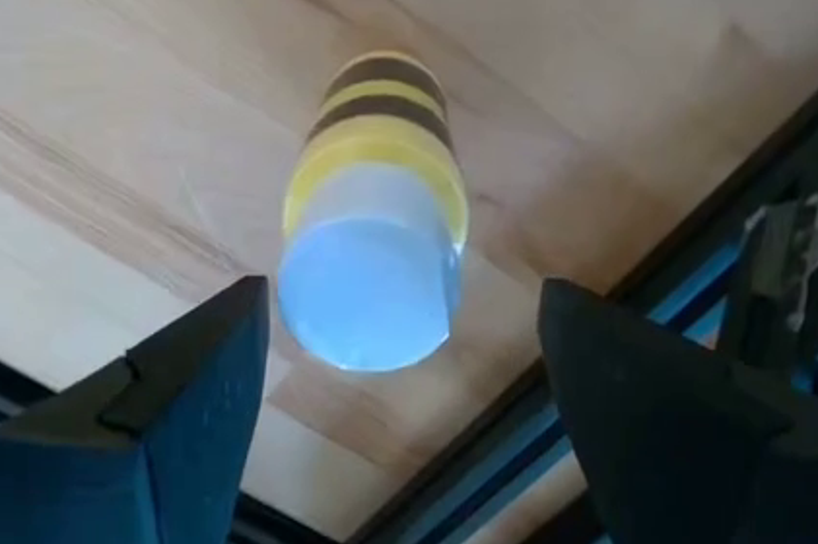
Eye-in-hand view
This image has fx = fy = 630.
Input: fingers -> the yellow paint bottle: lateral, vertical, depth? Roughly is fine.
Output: To get to the yellow paint bottle: 1 cm left, 2 cm up and 1 cm back.
